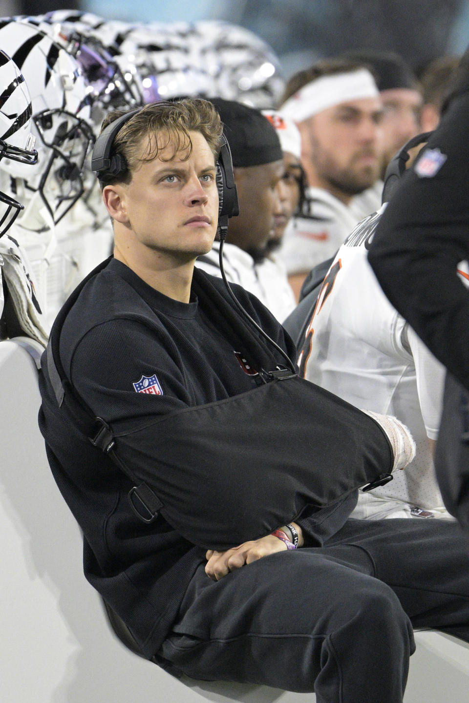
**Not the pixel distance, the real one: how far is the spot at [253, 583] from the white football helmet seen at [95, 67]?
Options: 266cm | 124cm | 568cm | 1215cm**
124cm

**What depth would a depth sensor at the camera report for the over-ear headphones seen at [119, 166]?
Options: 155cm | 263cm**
155cm

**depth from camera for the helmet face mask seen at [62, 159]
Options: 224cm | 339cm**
224cm

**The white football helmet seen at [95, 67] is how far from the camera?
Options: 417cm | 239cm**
239cm

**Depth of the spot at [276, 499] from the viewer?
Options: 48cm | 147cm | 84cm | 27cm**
147cm

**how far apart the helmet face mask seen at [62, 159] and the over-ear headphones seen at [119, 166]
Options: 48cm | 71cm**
71cm

